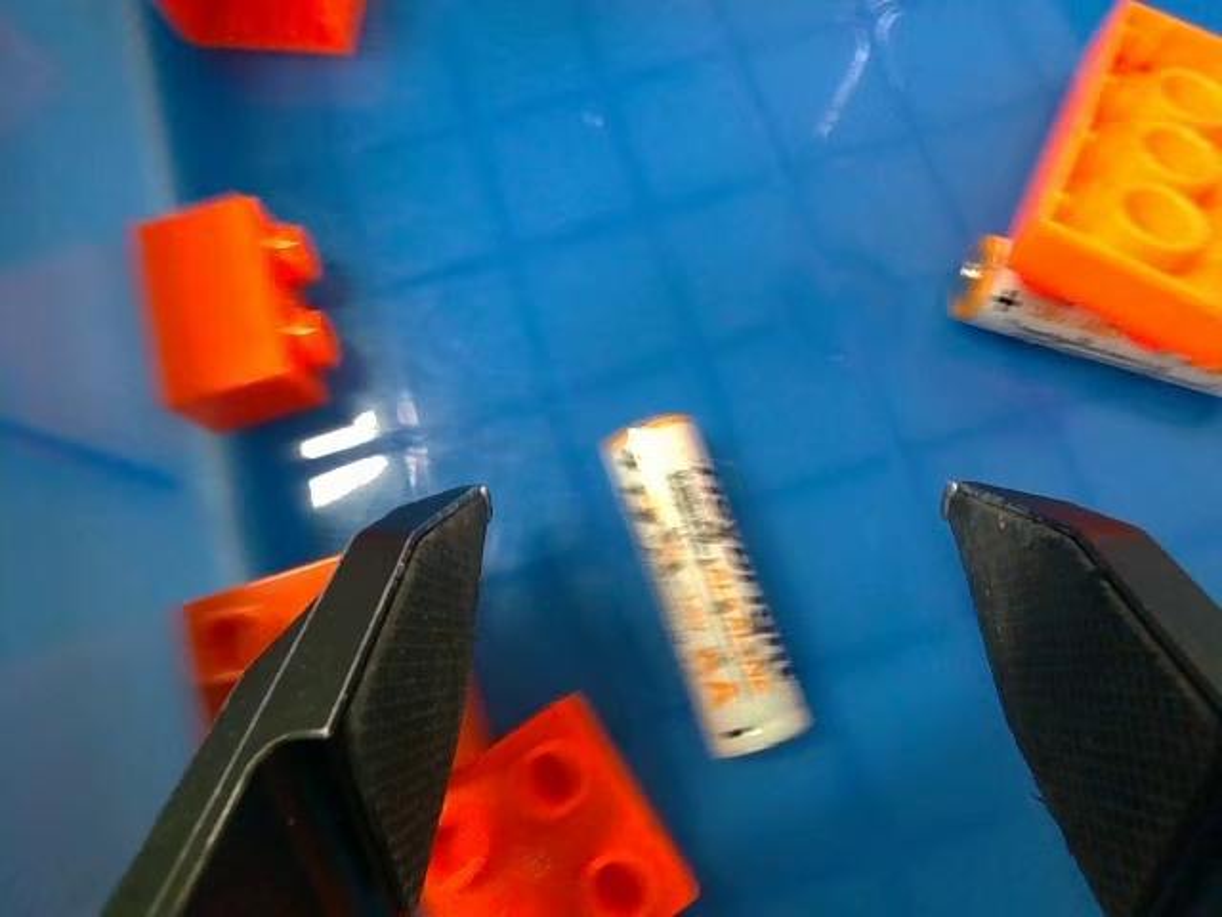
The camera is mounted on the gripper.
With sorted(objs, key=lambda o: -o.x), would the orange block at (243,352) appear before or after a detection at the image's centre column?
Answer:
After
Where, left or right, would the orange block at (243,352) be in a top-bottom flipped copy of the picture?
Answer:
Left
